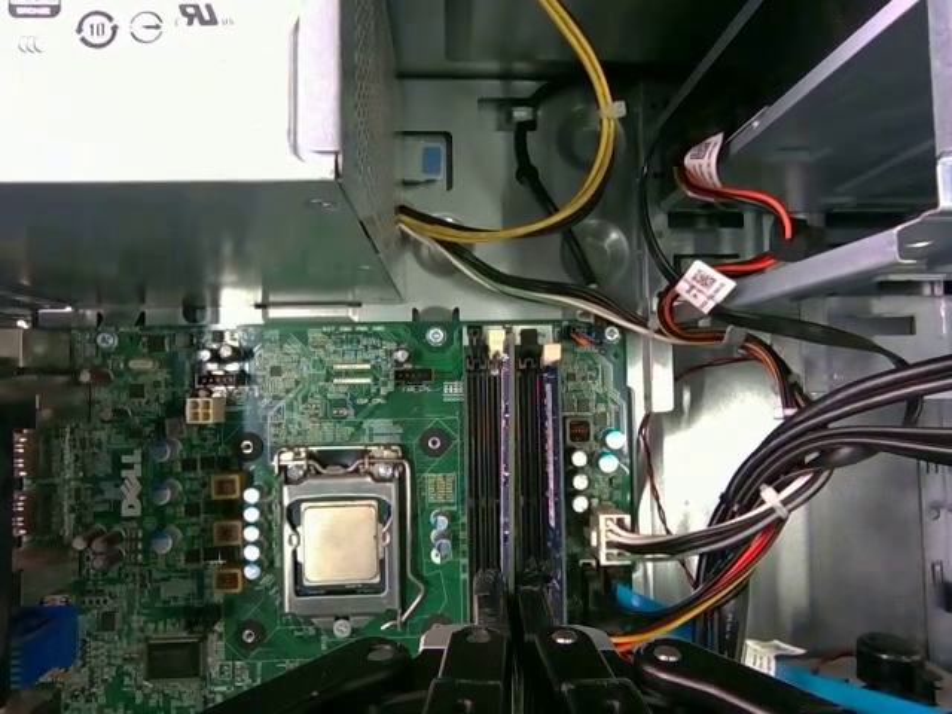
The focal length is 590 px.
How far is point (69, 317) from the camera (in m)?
0.239
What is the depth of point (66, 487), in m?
0.234
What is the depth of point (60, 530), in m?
0.232
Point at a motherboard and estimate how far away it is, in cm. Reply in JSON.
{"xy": [269, 494], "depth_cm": 23.6}
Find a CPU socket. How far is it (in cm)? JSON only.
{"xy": [342, 505], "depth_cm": 23.3}
